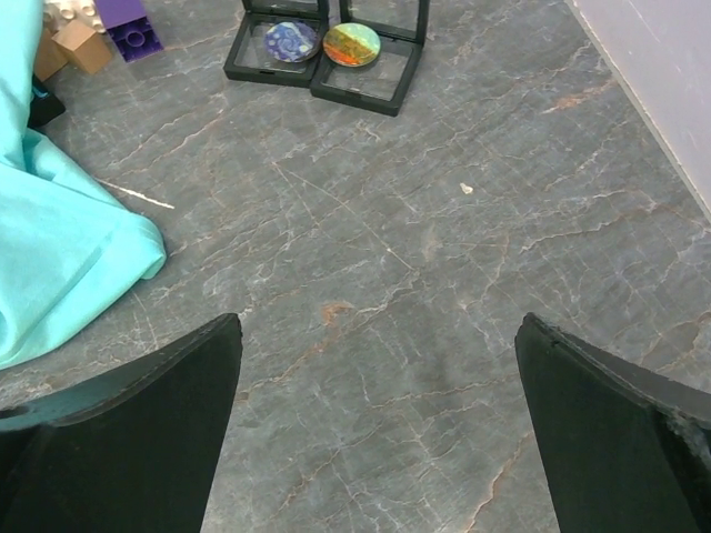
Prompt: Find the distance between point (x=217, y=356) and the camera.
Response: 5.0in.

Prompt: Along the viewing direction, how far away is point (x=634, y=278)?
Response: 11.6in.

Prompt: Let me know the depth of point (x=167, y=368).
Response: 4.0in.

